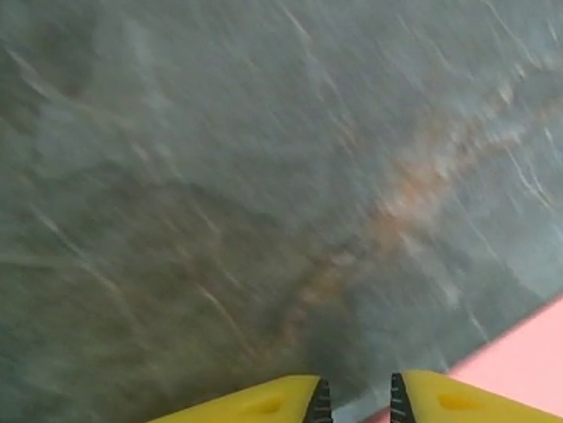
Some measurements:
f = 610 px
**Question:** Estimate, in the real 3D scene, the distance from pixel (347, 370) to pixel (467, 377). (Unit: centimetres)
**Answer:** approximately 2.7 cm

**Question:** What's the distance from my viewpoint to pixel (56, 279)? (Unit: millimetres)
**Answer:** approximately 73 mm

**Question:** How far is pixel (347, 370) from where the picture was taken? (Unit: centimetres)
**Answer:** approximately 9.7 cm

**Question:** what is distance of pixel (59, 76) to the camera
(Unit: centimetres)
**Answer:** approximately 6.8 cm

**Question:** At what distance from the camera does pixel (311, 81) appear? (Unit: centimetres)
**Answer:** approximately 8.0 cm

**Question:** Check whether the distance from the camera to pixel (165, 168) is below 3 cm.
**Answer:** no

